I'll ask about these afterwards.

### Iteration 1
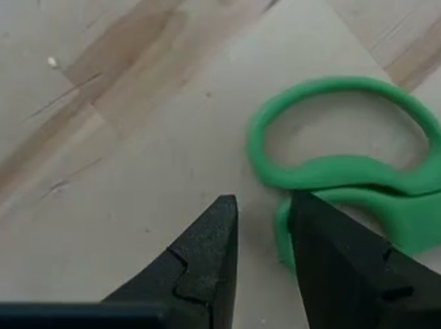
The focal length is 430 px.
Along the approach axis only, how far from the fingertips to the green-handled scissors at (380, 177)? Approx. 0.6 centimeters.
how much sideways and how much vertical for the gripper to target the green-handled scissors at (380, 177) 3.1 centimeters to the right, then 0.7 centimeters up.

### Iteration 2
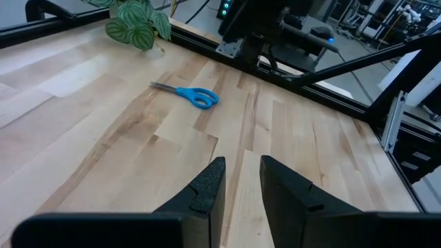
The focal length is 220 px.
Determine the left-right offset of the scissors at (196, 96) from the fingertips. 5.8 centimeters to the left.
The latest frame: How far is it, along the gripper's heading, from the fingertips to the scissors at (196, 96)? Approx. 29.9 centimeters.
